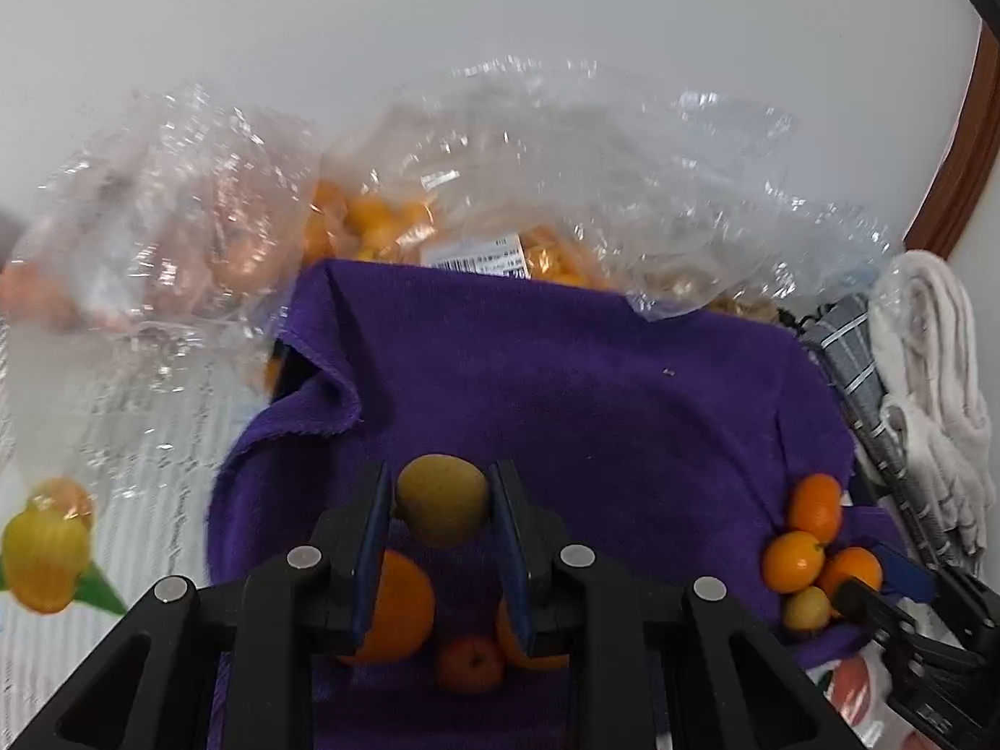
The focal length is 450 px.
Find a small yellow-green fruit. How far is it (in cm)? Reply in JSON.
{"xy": [443, 492], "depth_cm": 11.5}
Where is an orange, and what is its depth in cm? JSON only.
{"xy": [402, 613], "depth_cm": 11.8}
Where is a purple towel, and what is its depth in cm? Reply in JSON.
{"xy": [667, 440], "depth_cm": 20.9}
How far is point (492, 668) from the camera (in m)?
0.12
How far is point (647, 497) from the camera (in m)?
0.18
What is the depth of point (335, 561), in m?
0.08
